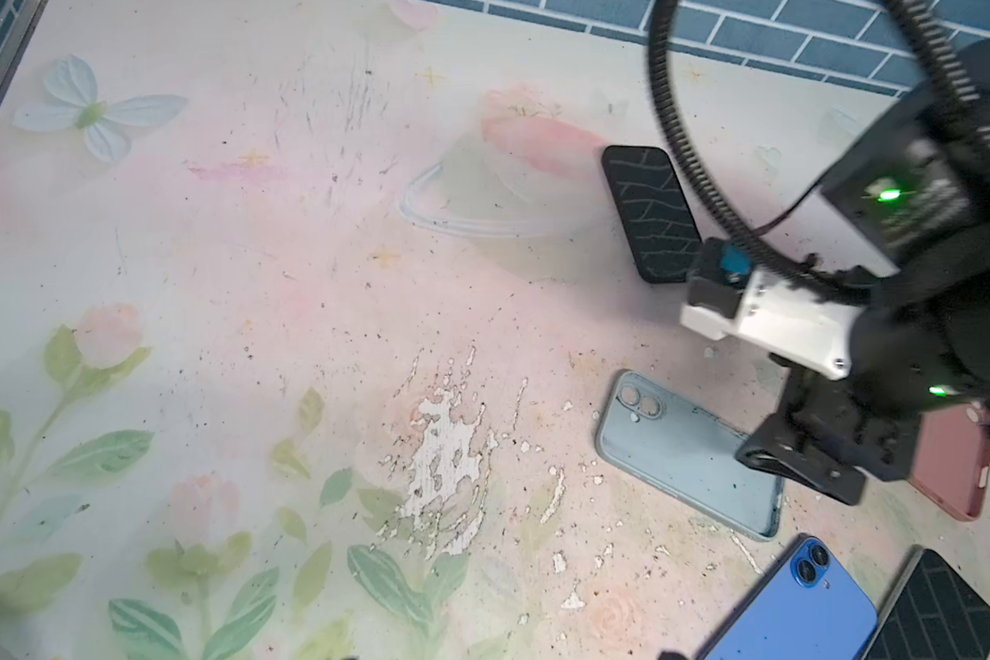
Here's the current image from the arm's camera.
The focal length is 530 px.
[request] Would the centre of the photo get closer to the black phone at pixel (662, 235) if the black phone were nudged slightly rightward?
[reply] no
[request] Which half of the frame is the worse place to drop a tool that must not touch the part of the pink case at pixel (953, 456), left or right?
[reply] right
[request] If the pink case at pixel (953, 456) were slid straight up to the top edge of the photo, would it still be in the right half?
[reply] yes
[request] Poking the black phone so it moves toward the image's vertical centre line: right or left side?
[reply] right
